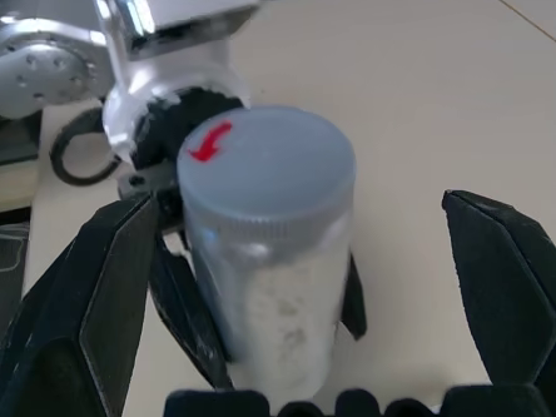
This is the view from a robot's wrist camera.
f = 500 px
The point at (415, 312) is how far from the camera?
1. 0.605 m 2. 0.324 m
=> 2
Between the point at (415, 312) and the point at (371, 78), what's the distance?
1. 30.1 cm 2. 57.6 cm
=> 1
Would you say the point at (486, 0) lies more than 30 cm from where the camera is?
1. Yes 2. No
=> 1
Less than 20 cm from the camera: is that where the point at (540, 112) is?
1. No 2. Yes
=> 1
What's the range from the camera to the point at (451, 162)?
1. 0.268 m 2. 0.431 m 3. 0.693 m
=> 2
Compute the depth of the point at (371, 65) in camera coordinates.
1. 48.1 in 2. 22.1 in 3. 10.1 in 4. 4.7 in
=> 2
